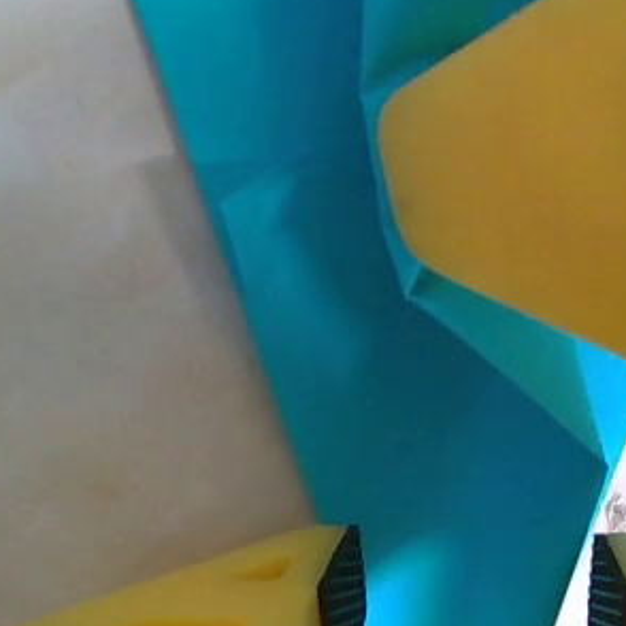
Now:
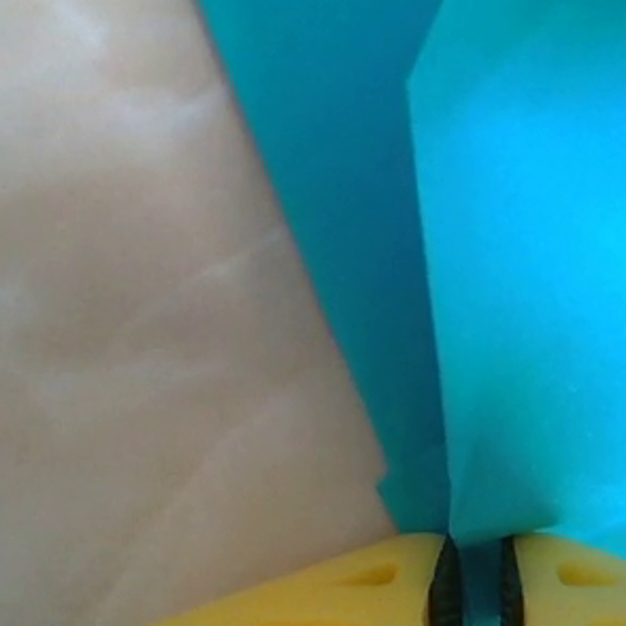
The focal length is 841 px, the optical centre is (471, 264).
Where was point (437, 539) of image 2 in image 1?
on the gripper
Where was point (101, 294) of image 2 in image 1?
out of view
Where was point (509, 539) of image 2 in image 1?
on the gripper
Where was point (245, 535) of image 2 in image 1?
out of view
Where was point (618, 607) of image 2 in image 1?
on the gripper
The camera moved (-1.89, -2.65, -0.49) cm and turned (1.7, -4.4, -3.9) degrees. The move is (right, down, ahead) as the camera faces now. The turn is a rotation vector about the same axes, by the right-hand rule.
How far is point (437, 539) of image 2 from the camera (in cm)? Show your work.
In image 1: it moves with the camera, so can't triangulate
Estimated depth ≈ 8.7 cm
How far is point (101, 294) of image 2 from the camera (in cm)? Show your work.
In image 1: out of view, so can't triangulate
Estimated depth ≈ 7.3 cm
